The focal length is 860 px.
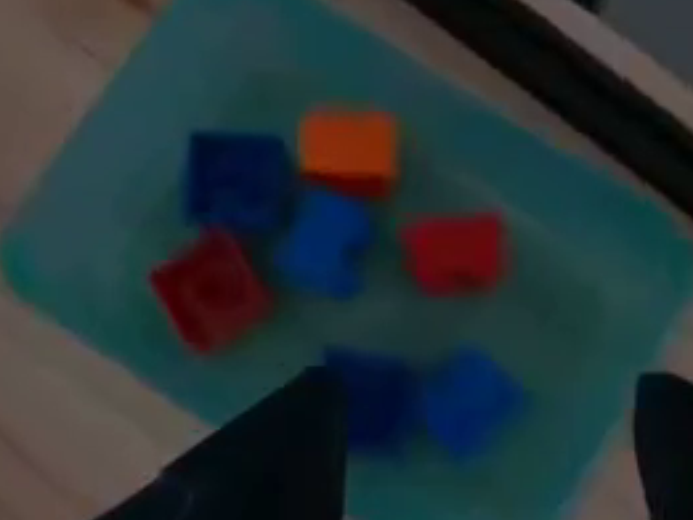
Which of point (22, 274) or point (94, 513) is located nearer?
point (22, 274)

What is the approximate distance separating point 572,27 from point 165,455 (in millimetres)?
218

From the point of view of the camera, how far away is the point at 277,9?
0.288m

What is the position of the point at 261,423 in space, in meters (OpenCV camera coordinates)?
(-0.008, 0.016, 0.088)

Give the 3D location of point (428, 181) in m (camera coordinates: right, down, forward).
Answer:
(0.031, -0.029, 0.314)

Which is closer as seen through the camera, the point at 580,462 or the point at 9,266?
the point at 580,462

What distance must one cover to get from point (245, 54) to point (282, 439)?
0.241 m

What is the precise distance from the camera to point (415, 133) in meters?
0.306

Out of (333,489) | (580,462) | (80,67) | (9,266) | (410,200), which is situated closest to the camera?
(333,489)

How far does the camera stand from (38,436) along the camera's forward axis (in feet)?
1.061

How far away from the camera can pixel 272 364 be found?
0.315 metres

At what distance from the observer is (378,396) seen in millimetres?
289

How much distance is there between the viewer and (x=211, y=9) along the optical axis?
27.8cm

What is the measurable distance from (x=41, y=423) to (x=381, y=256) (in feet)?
0.453

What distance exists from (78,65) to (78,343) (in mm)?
108

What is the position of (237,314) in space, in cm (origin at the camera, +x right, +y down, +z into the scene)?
(-3.6, 1.9, 29.9)

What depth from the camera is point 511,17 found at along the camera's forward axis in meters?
0.320

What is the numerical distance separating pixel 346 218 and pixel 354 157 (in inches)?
0.83

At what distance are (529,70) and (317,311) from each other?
0.120 metres

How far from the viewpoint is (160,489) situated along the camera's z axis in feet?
0.242

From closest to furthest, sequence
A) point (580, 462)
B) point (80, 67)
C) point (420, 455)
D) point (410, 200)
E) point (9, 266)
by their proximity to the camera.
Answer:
point (580, 462), point (9, 266), point (420, 455), point (410, 200), point (80, 67)

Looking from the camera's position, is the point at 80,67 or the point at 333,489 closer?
the point at 333,489

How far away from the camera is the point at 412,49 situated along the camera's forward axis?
13.20 inches
